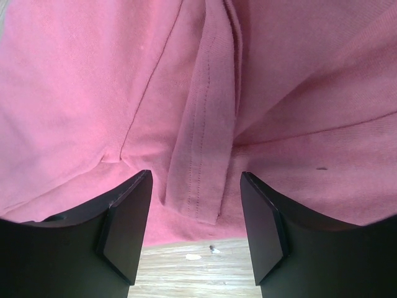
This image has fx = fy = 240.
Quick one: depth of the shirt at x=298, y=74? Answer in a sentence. Along the camera's viewing axis, the shirt at x=298, y=74 is 12 cm out.
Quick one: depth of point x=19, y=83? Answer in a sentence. Along the camera's viewing axis, point x=19, y=83 is 24 cm out.
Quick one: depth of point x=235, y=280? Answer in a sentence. Along the camera's viewing axis, point x=235, y=280 is 21 cm out.
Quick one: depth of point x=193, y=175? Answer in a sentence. Along the camera's viewing axis, point x=193, y=175 is 16 cm out.
